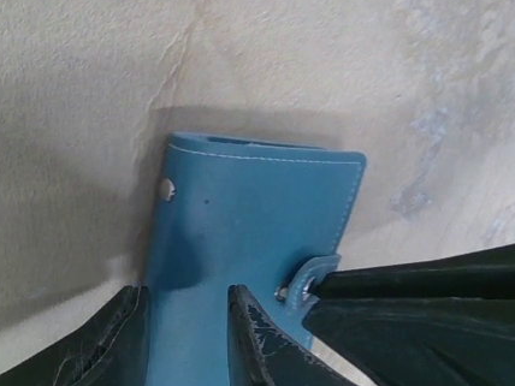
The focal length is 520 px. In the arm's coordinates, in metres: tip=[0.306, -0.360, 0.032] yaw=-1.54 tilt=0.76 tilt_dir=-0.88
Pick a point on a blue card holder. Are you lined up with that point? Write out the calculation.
Blue card holder: at (254, 197)
Going straight down, the gripper lands at: (163, 278)
Offset right in the image ≈ 0.032 m
Offset up in the image ≈ 0.020 m
Image right, in the arm's axes = (cos(yaw), sin(yaw)) = (cos(-1.54), sin(-1.54)) = (0.031, -1.000)
Image up, in the arm's axes = (-sin(yaw), cos(yaw)) = (1.000, 0.031)
Move = offset right × image right + offset up × image up = 0.032 × (0.031, -1.000) + 0.020 × (1.000, 0.031) = (0.021, -0.031) m
Target = tip + move = (0.306, -0.360) + (0.021, -0.031) = (0.327, -0.391) m
Distance to move = √(0.021² + (-0.031)²) = 0.037 m
Lined up (within 0.02 m)? 0.037 ≥ 0.02, so no
